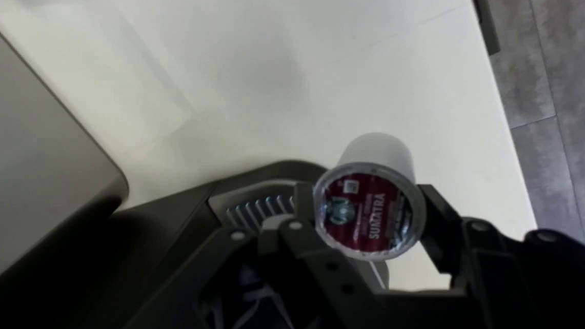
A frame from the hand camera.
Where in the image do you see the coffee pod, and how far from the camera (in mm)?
(368, 221), 156 mm
